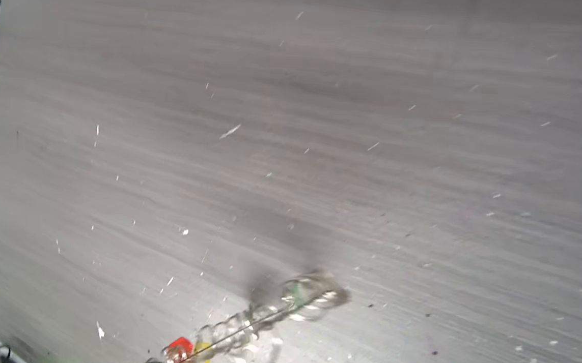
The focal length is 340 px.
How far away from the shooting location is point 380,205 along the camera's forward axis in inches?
12.98

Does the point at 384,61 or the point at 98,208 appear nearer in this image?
the point at 384,61

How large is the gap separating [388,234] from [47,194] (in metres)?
0.434

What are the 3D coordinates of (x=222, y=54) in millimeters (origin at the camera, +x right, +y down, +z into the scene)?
(-77, -129, 370)

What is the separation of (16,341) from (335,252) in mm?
480

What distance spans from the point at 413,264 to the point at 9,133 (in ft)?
1.809

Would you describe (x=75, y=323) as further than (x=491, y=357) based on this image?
Yes

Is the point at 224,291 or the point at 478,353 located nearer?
the point at 478,353

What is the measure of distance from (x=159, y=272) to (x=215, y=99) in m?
0.197

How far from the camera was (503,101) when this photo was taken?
315 millimetres

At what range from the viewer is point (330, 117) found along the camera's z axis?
342 millimetres

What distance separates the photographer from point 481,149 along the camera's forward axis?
316mm

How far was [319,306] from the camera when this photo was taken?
0.336m

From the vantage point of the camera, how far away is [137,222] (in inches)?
15.14

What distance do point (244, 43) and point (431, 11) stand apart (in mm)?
169

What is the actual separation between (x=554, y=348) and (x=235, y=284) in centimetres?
25.9

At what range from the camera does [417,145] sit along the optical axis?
1.069 ft

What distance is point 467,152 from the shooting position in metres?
0.318

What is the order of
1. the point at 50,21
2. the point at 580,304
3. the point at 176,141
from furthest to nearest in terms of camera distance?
the point at 50,21 → the point at 176,141 → the point at 580,304

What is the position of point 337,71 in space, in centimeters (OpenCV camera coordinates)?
(3.9, -9.5, 34.3)

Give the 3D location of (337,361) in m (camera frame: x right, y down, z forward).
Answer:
(0.041, 0.160, 0.330)

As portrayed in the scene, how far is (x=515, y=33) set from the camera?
316 millimetres

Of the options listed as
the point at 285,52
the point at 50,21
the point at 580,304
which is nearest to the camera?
the point at 580,304
